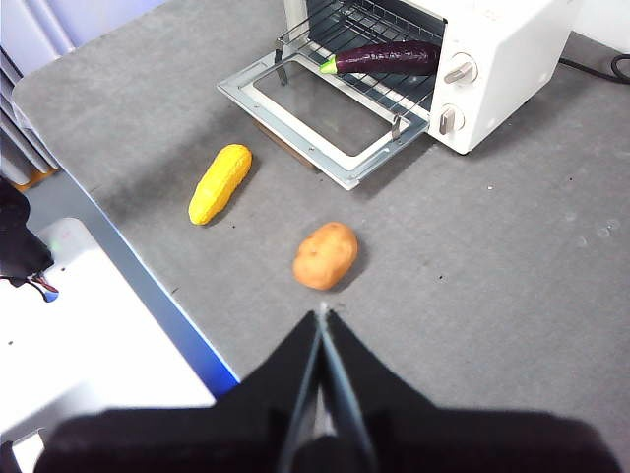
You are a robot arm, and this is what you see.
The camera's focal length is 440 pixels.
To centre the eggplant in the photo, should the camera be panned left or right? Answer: Right
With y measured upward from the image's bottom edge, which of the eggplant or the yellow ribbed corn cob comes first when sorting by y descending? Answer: The eggplant
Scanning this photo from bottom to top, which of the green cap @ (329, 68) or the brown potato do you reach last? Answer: The green cap
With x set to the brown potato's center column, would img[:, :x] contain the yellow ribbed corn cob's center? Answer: Yes
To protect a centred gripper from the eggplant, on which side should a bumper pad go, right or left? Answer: Right
